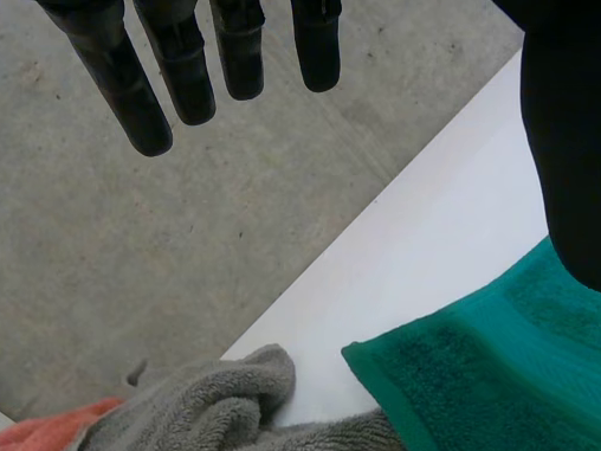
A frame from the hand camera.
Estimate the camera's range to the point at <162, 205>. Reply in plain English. The distance from the camera to the point at <162, 205> is 61.1 centimetres.
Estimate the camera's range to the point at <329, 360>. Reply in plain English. The distance from the camera to the point at <329, 360> is 39.3 centimetres.
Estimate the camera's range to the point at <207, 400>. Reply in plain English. The distance from the camera to the point at <207, 400> is 29.6 centimetres.
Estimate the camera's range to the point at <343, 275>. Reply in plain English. The distance from the camera to the point at <343, 275> is 52.8 centimetres.
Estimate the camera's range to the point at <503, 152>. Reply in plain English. The distance from the camera to the point at <503, 152> is 45.5 centimetres.
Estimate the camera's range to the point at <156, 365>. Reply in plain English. The distance from the camera to the point at <156, 365> is 62.3 centimetres.
